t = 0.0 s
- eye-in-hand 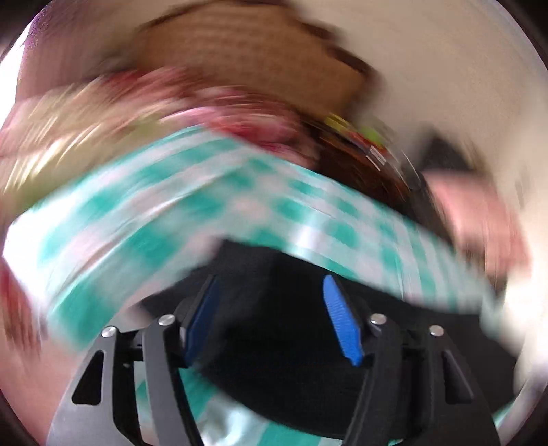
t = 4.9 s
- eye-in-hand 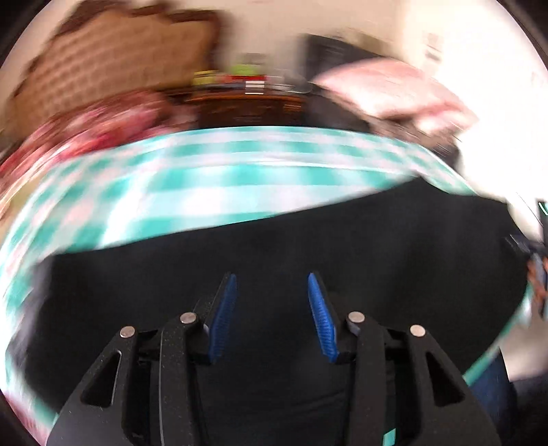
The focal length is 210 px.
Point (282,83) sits 1047 millimeters from the camera.
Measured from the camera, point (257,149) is 347 millimeters away.
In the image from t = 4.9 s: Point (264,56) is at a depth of 1055 millimeters.
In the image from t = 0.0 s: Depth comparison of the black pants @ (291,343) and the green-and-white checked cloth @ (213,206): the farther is the green-and-white checked cloth.
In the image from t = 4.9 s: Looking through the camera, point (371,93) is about 638 millimeters away.
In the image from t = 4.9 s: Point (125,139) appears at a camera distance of 603 millimeters.
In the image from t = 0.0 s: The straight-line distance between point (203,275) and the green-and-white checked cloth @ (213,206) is 122 millimeters.
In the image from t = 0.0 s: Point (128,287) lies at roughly 166 millimeters from the camera.
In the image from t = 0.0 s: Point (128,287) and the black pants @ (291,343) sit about 168 millimeters from each other.
